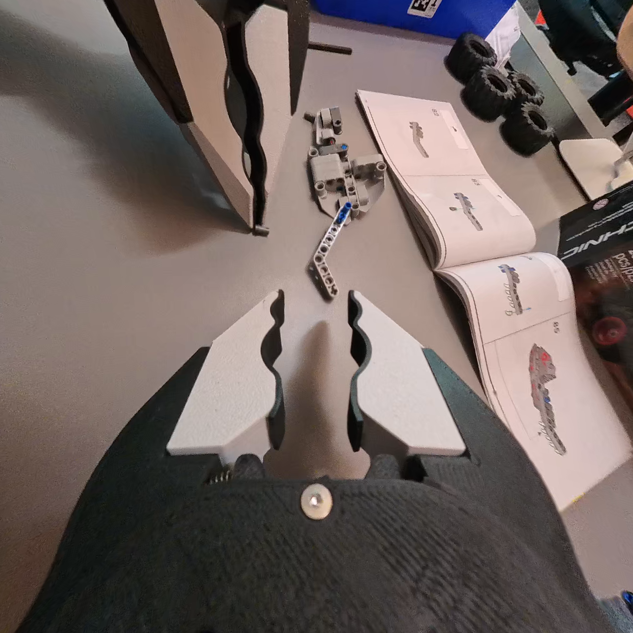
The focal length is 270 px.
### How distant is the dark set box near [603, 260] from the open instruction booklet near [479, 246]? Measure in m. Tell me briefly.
~0.111 m

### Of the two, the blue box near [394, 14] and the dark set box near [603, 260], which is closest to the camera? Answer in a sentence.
The dark set box is closest.

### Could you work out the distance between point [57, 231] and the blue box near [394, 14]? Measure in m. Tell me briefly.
approx 0.413 m

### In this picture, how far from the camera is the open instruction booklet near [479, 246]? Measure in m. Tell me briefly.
0.227 m from the camera.

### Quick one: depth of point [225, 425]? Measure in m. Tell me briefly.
0.067 m or so.

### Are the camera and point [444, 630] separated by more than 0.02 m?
yes

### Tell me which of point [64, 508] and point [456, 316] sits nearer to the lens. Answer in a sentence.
Point [64, 508] is in front.

